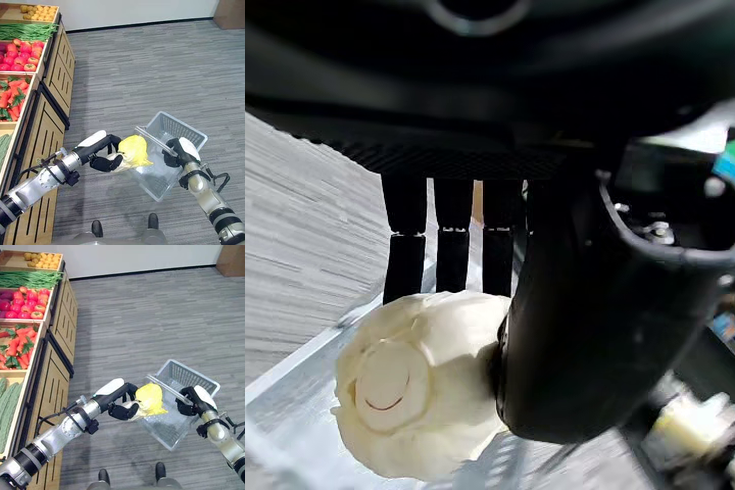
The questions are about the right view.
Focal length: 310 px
Let me know the depth of pixel (632, 241).
a: 4.4 centimetres
b: 9.0 centimetres
a: 4.4 centimetres

Could you estimate how far pixel (420, 303) is from the camera?
a: 41.9 centimetres
b: 20.7 centimetres
c: 10.3 centimetres
c: 10.3 centimetres

Range to pixel (375, 154)?
a: 7.3 centimetres
b: 1.9 centimetres
c: 4.6 centimetres
d: 2.9 centimetres
a: 7.3 centimetres

Please report the distance between the lens and pixel (391, 74).
a: 4.8 centimetres
b: 8.7 centimetres
a: 4.8 centimetres

Kindly provide the distance between pixel (420, 303) and pixel (632, 241).
a: 16.5 centimetres
b: 7.5 centimetres
c: 1.6 centimetres
d: 3.4 centimetres
b: 7.5 centimetres

Quick one: depth of pixel (452, 442)?
a: 9.3 centimetres
b: 19.5 centimetres
c: 40.9 centimetres
a: 9.3 centimetres

Can you tell if pixel (255, 111) is more than 7.4 centimetres away from the camera?
a: Yes
b: No
b: No

So how far is pixel (452, 442) from pixel (255, 111)?
a: 2.9 centimetres
b: 17.7 centimetres
c: 5.3 centimetres
d: 9.7 centimetres
d: 9.7 centimetres

